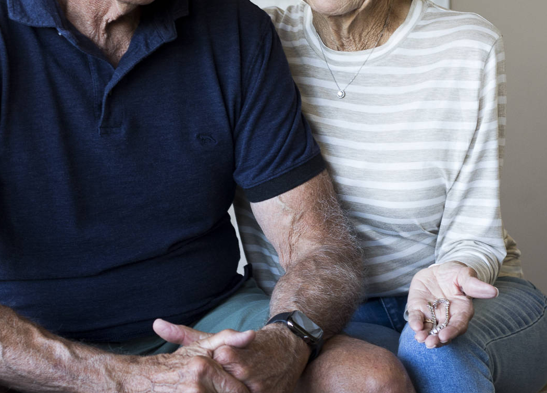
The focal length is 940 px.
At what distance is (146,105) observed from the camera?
1326 mm

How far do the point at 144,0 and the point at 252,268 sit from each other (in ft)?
1.66

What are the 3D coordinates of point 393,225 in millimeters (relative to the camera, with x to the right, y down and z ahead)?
(185, 45, 1479)

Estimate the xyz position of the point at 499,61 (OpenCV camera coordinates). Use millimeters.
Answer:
(346, -208, 1450)

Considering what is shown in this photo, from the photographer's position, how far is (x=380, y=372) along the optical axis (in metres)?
1.15

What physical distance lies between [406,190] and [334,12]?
11.8 inches

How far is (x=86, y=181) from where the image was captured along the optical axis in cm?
128

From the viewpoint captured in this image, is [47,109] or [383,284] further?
[383,284]

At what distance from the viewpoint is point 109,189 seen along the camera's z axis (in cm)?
130

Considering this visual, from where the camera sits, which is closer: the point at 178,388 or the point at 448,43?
the point at 178,388

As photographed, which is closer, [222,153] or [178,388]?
[178,388]

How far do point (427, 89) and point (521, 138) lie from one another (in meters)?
1.34

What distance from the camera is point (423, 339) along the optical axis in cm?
122

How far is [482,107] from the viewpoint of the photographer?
1.44 metres

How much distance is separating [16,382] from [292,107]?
0.56 m

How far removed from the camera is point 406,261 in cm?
150

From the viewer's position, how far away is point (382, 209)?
147cm

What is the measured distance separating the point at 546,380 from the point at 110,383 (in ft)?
2.32

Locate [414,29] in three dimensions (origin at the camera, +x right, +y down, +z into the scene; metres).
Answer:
(0.23, -0.27, 1.51)

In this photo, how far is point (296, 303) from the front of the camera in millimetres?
1249

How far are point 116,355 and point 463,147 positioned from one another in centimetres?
62
